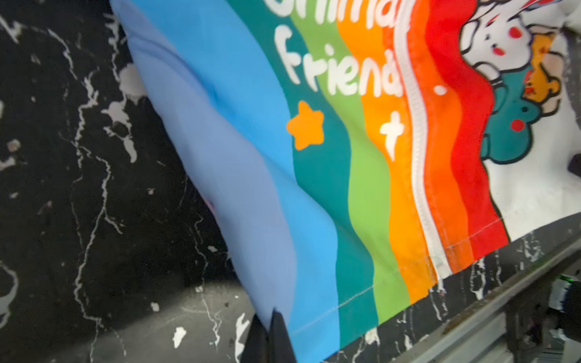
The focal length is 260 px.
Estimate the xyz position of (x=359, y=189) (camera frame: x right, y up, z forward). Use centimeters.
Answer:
(4.4, -0.5, 17.4)

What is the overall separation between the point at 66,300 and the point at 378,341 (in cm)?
20.0

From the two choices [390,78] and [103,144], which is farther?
[390,78]

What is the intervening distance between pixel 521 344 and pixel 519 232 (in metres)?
0.130

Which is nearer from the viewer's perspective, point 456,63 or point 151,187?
point 151,187

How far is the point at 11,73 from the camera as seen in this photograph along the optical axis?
94 mm

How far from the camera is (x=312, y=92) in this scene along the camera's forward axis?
152mm

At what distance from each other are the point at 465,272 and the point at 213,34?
0.919 ft

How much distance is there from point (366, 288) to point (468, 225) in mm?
110

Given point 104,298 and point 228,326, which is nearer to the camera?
point 104,298

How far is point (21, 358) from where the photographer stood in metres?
0.099

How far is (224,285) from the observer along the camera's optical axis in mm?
141

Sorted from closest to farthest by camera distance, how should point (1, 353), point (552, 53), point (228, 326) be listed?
point (1, 353) → point (228, 326) → point (552, 53)

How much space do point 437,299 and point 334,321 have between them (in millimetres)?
120

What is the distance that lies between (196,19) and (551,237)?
1.475 feet

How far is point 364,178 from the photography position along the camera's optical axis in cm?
17.5

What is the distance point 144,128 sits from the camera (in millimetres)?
118

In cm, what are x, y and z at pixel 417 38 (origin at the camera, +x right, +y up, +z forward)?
(8.7, 9.3, 18.8)

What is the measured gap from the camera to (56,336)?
105 millimetres

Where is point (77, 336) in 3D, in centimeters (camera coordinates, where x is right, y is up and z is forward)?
(-9.5, -6.5, 10.8)

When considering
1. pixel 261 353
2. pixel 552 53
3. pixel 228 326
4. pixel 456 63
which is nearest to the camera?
pixel 261 353

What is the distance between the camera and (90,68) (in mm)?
107

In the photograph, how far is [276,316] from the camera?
0.285 ft
